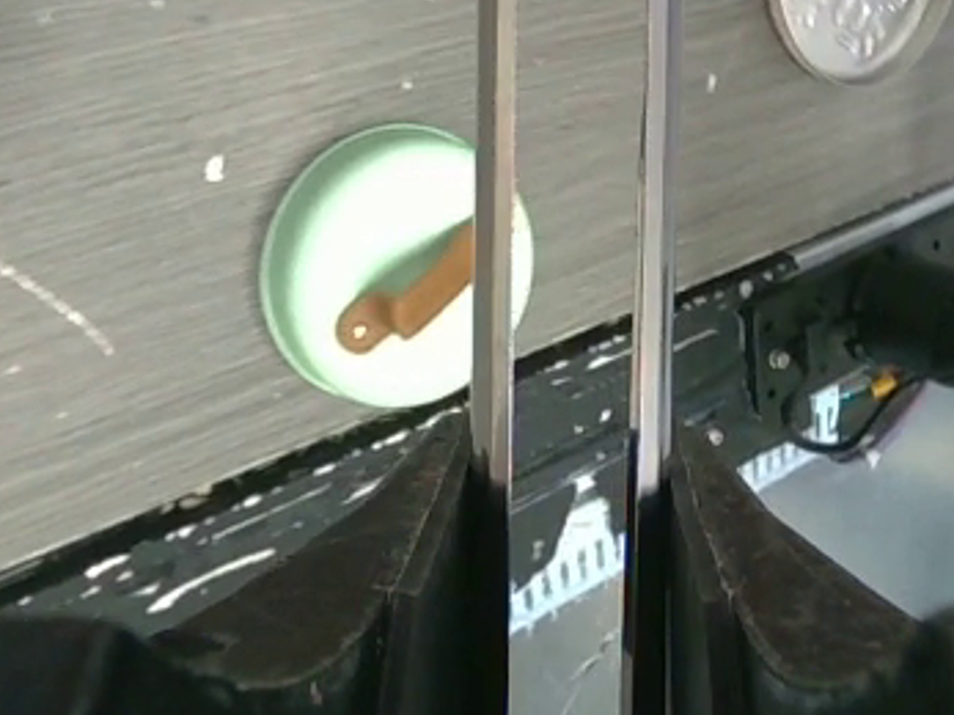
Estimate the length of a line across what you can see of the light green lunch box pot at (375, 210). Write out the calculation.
Actual span ≈ 6.2 cm
Edge pixels: (259, 264), (433, 267)
Span in the image = sqrt((433 - 259)^2 + (267 - 264)^2) = 174 px
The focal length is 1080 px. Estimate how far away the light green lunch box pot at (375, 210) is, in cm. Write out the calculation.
Distance = focal length * actual span / span in the image = 1080 * 6.2 / 174 = 38.5 cm
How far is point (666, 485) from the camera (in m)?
0.116
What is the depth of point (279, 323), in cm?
39.5
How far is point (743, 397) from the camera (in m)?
0.572
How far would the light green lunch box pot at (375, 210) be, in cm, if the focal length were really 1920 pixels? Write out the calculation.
Distance = focal length * actual span / span in the image = 1920 * 6.2 / 174 = 68.4 cm
